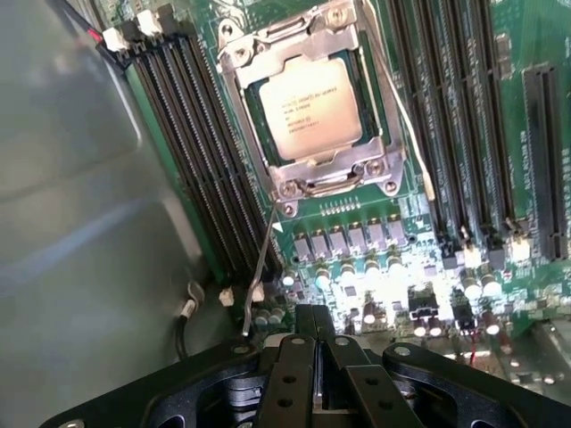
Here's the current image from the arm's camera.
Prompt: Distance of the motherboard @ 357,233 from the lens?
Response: It's about 18.7 cm away.

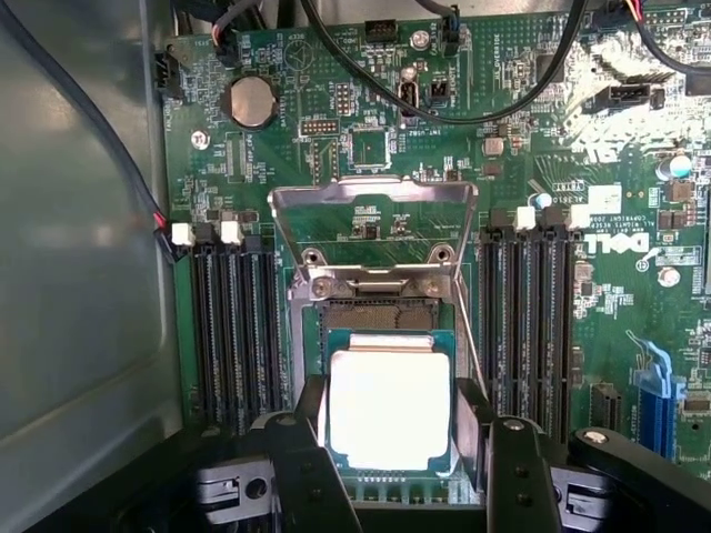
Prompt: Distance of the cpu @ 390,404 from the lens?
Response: It's about 14.0 cm away.

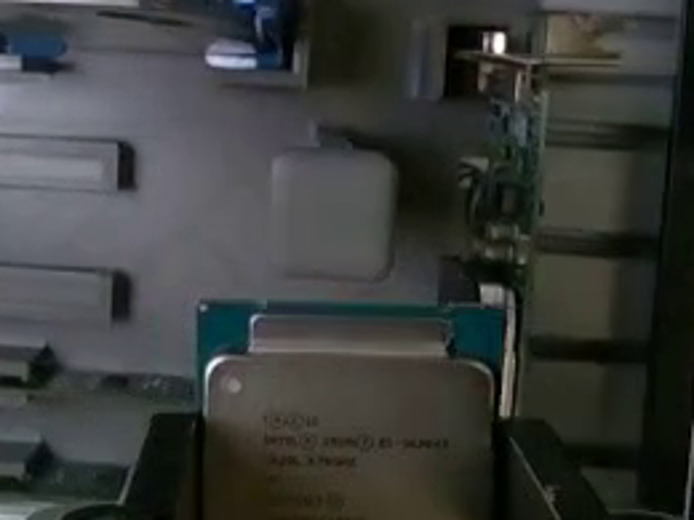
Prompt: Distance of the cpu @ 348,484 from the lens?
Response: It's about 13.9 cm away.

